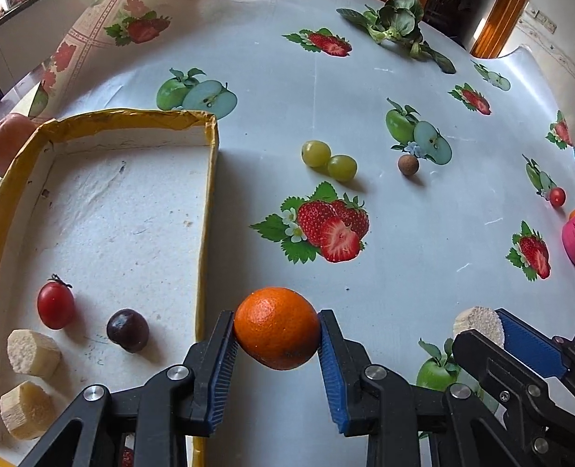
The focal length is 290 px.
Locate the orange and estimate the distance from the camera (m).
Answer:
[276,335], 0.099 m

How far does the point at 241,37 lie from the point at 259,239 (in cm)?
27.3

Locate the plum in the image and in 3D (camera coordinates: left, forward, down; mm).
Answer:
(128,330), at (95, 147, 58)

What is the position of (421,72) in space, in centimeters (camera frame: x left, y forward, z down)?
(-20.6, 35.5, -24.7)

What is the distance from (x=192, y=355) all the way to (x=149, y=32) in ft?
1.345

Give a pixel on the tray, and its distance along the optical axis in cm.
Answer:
(113, 218), 20.3 cm

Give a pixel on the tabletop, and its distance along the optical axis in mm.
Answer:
(407, 265), 221 mm

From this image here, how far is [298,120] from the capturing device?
0.276 meters

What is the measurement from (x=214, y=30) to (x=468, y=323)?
41.0cm

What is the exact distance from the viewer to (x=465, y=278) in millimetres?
219

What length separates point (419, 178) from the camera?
271 millimetres

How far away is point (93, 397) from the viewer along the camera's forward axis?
59mm

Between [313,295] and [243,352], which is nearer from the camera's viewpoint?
[243,352]

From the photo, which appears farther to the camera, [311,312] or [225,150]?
[225,150]

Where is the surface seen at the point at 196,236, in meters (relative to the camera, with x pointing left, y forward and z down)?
(0.067, 0.205, 0.002)

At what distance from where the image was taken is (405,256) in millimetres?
225

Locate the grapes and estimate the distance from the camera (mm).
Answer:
(333,163), 242 mm

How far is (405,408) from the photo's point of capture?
0.061m

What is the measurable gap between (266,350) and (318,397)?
0.305 ft

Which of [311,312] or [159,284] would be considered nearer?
[311,312]

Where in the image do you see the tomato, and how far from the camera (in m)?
(56, 305), 0.141 m

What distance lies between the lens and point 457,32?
6.565ft

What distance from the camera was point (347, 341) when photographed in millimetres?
97
